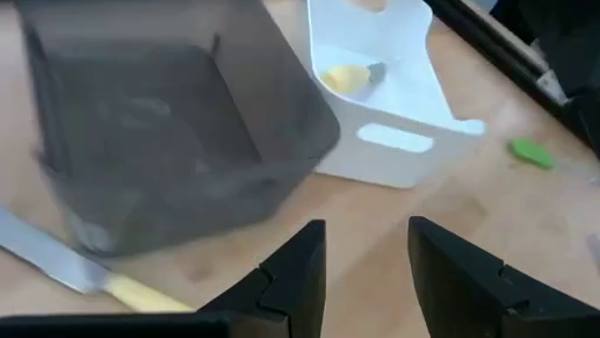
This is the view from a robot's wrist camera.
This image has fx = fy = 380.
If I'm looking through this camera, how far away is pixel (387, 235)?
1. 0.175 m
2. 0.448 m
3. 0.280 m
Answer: 3. 0.280 m
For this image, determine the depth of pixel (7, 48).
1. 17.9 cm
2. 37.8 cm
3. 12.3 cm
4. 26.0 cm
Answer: 4. 26.0 cm
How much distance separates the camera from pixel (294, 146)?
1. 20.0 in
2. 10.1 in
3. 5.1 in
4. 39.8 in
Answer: 2. 10.1 in
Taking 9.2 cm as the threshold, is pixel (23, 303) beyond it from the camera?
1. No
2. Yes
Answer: 2. Yes
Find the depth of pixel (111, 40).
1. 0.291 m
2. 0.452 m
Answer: 1. 0.291 m
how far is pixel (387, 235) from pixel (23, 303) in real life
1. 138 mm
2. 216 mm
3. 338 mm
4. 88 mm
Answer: 2. 216 mm
